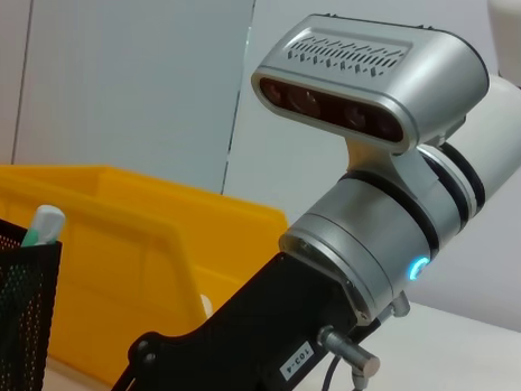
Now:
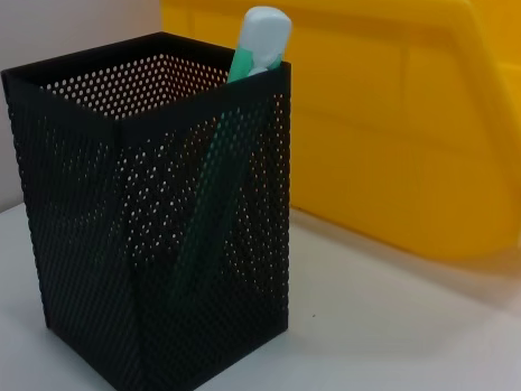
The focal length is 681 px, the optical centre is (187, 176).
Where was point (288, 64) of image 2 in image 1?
[60, 243]
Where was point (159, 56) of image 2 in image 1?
out of view
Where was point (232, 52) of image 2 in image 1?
[25, 230]
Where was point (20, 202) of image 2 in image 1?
out of view
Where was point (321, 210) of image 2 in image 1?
[80, 362]
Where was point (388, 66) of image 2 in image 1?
[133, 259]
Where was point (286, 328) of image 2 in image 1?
out of view
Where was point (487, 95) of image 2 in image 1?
[186, 285]
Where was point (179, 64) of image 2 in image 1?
out of view
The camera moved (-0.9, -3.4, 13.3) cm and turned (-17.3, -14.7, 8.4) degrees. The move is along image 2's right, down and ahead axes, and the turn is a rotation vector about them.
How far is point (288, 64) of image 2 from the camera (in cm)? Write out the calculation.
Same point in image 1: (60, 243)
Lens distortion: small
Corrected for the turn = (60, 243) rotated by (17.3, 14.7, -8.4) degrees = (232, 40)
Shift in x = 232 - 288 = -56 px
Pixels from centre = 232 - 187 = 45 px
Depth = (focal length × move right - pixels from centre × move ahead) / shift = (681 × (-0.9) - 45 × 13.3) / (-56) = (-612.9 - 598.5) / (-56) = -1211.4 / (-56) = 21.6 cm
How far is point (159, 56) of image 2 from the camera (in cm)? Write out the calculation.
Same point in image 1: out of view, so can't triangulate
Depth by eye ≈ 27.3 cm
